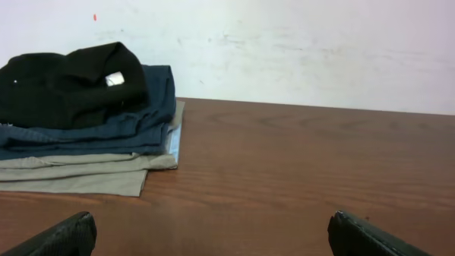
- Compared with panning right, does panning the camera left carry less or more chance of the white tag at column 115, row 79 blocking the middle of the view?
- more
- If the gripper moved sideways into the white tag at column 115, row 79, which side of the gripper, right or left, would trail behind the contact, as the camera sees it?
- right
